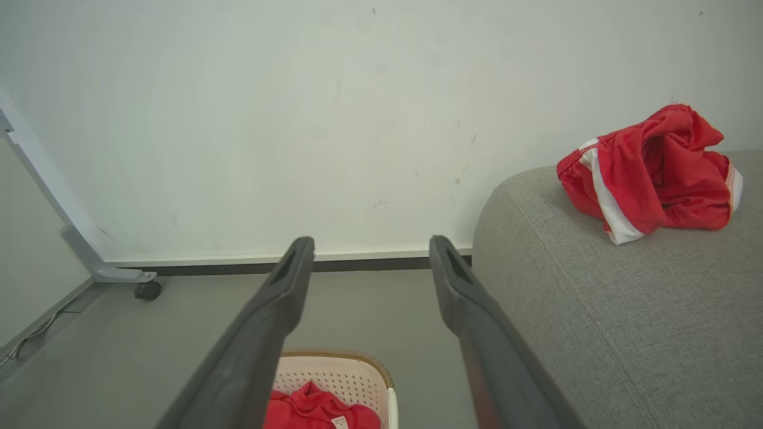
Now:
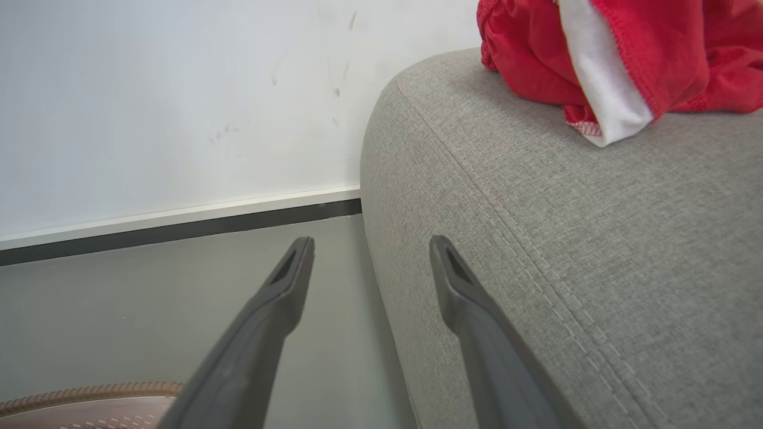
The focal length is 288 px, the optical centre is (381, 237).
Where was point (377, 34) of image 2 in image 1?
[490, 147]
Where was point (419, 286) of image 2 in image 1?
[518, 308]
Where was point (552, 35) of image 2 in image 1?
[593, 189]
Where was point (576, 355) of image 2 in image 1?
[588, 331]
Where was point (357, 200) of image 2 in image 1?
[464, 255]
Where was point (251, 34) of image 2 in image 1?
[410, 150]
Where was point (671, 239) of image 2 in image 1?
[636, 288]
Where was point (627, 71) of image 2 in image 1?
[624, 213]
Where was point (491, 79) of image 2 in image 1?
[566, 197]
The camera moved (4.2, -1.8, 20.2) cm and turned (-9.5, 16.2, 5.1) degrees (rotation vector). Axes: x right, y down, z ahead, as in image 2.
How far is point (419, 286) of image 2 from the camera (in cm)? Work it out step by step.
Match in image 1: (518, 308)
Lens distortion: small
With the camera's turn undone = (518, 308) rotated by (9.5, -16.2, -5.1) degrees = (429, 247)
Parallax in y = 247 - 286 = -39 px
Pixels from centre = 247 - 237 = 10 px
Depth = (focal length * move down - pixels from centre * move ahead) / parallax = (288 * (-1.8) - 10 * 20.2) / (-39) = (-518.4 - 202) / (-39) = -720.4 / (-39) = 18.5 cm
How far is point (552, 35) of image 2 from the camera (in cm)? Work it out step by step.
Match in image 1: (593, 189)
Lens distortion: too large to triangulate
Depth: about 14.6 cm
